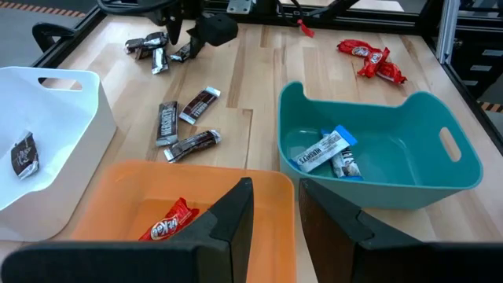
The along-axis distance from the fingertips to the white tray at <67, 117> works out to 26.0 cm.
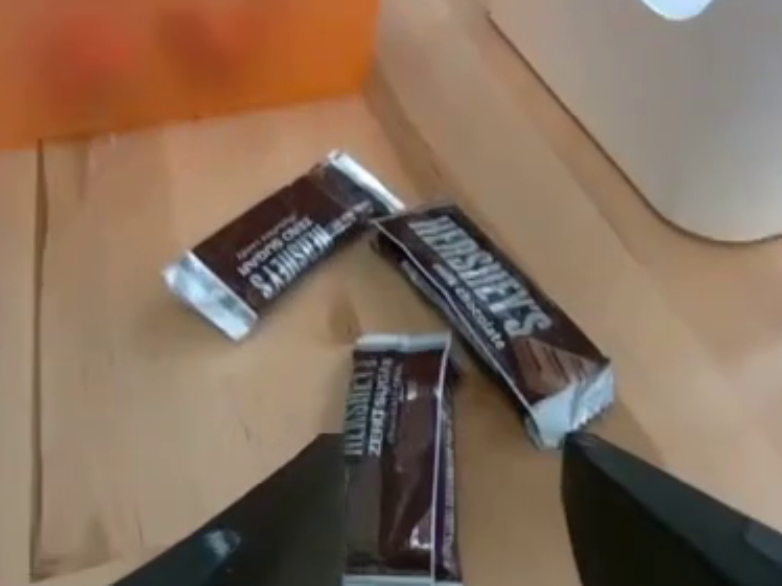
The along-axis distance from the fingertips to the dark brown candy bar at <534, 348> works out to 6.5 cm.
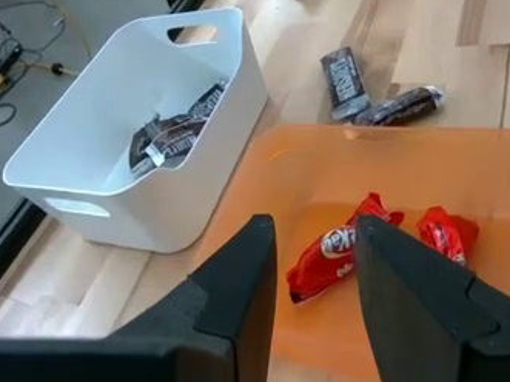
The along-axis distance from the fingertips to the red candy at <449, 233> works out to 14.0 cm.
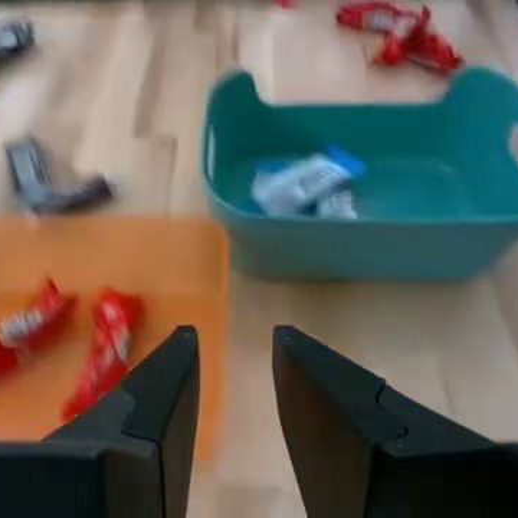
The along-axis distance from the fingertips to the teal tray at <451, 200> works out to 24.3 cm.
